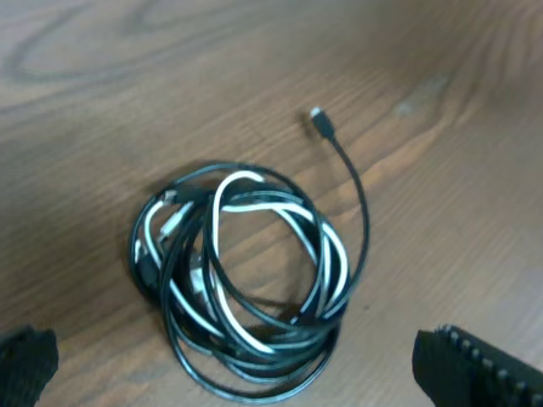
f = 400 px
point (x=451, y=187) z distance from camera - 347mm
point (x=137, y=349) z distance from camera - 225mm
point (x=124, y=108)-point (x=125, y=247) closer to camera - point (x=125, y=247)
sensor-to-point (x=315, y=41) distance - 386mm
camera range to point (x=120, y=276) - 241mm
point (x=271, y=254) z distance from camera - 275mm
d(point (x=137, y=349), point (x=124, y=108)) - 177mm
